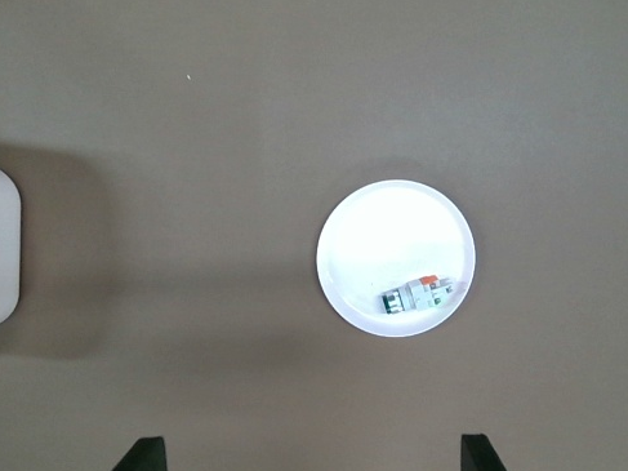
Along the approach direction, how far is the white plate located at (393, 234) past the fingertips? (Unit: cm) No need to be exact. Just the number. 43
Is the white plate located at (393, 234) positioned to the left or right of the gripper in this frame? right
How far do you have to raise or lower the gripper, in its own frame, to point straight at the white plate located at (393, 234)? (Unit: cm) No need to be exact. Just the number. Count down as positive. -4
